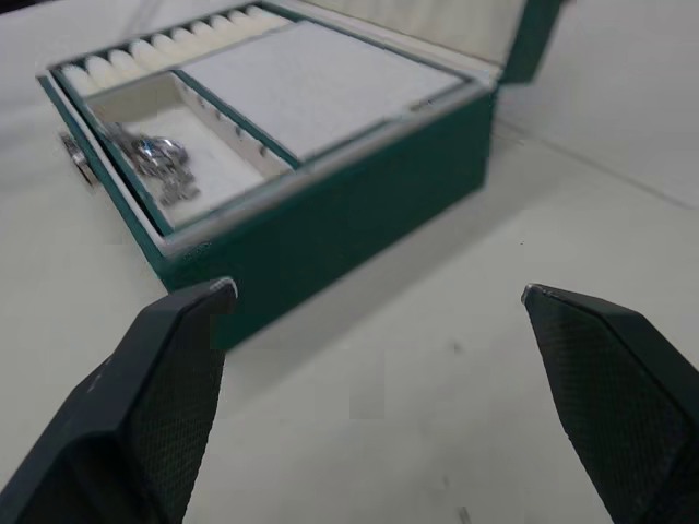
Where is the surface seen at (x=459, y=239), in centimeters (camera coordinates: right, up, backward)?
(5.8, 1.2, -21.8)

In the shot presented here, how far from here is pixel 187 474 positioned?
0.234 ft

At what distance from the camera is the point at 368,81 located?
0.22 meters

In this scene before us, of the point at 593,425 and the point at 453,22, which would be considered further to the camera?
the point at 453,22

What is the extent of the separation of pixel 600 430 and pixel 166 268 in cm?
13.1

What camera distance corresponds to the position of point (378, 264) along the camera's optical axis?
21.2cm

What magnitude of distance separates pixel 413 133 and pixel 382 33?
0.13 m

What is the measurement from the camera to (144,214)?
0.521 ft

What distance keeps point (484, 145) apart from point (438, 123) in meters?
0.04

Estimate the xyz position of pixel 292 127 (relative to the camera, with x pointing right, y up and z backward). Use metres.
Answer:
(-0.025, 0.063, -0.196)

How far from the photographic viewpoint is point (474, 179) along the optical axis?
233mm

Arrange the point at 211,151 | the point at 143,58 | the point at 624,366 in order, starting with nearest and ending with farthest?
the point at 624,366 → the point at 211,151 → the point at 143,58

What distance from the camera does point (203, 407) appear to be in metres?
0.08

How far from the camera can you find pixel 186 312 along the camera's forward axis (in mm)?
74

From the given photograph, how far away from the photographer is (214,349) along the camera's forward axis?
8.7cm

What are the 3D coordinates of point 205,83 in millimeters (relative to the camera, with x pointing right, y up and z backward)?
(-80, 103, -241)

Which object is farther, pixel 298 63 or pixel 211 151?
pixel 298 63

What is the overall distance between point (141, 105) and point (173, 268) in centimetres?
14.4

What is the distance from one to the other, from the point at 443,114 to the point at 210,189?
109 mm

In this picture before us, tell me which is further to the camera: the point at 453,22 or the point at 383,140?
the point at 453,22

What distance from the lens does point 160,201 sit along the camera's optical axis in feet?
0.56

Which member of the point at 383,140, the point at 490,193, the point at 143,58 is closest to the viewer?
the point at 383,140

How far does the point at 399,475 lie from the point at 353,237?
101 millimetres
